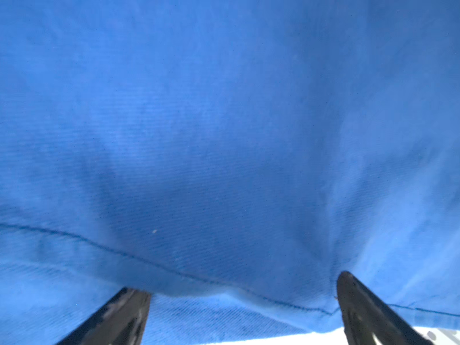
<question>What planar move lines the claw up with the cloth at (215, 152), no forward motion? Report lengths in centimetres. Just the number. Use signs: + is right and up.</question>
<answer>(-1.3, 5.8)</answer>
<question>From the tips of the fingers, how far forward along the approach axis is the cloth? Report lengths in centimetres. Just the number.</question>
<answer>1.6</answer>
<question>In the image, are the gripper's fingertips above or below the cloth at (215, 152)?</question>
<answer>below</answer>
